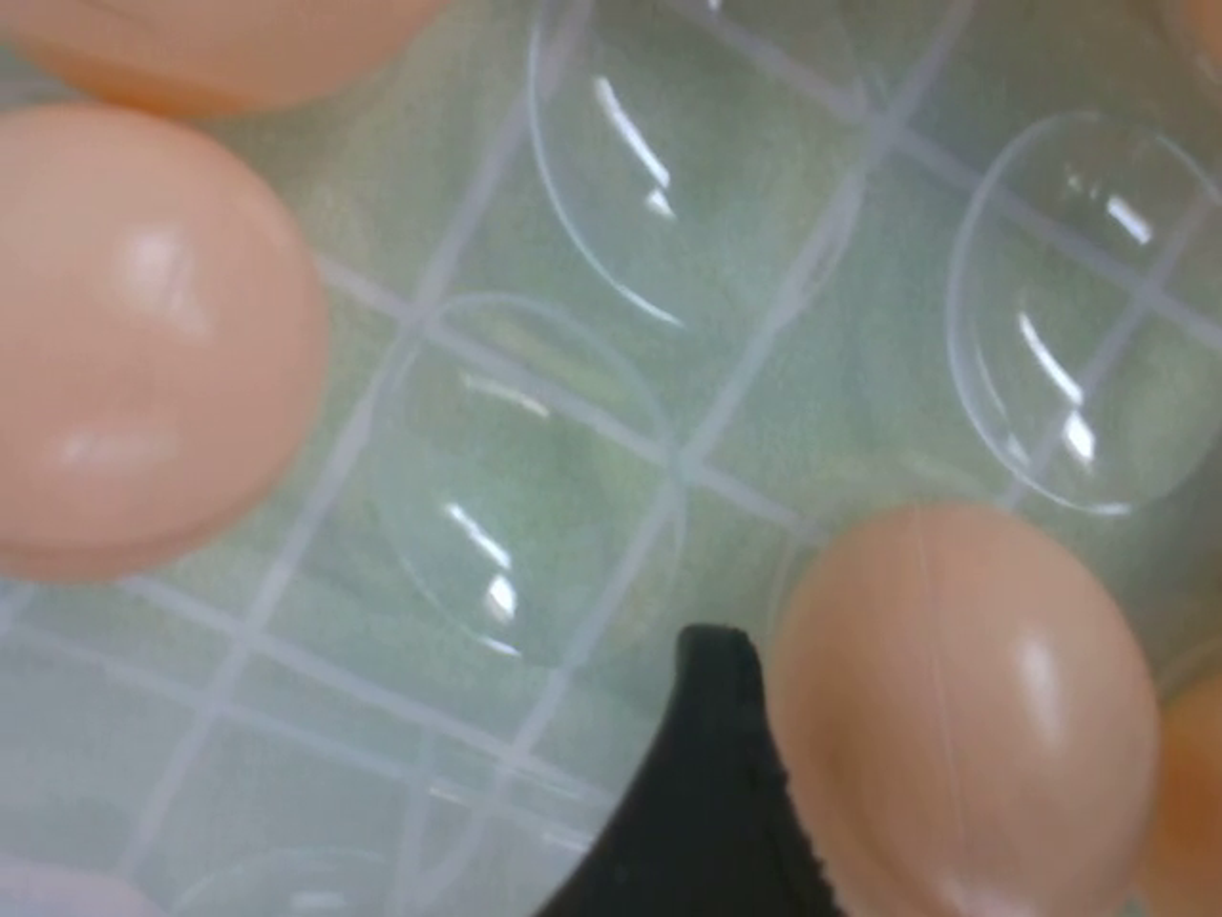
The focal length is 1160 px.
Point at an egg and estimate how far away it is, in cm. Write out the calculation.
Position in the image: (163, 304)
Edges: (163, 123), (163, 560)
Size in pixels = 560 - 123 = 437 px
True size ~ 4.1 cm
Distance = focal length * true size / size in pixels = 1160 * 4.1 / 437 = 10.9 cm
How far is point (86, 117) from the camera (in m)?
0.106
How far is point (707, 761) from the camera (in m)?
0.085
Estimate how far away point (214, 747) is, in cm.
16.3
